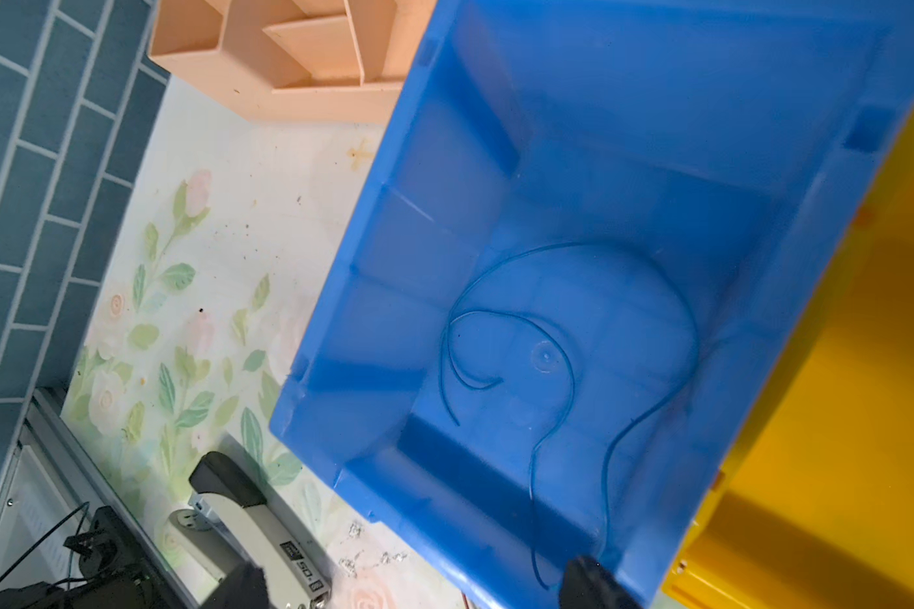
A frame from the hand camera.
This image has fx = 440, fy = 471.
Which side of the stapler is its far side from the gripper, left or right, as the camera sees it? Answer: left
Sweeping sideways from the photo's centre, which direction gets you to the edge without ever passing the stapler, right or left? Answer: right
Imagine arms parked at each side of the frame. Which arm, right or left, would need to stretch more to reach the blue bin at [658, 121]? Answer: left
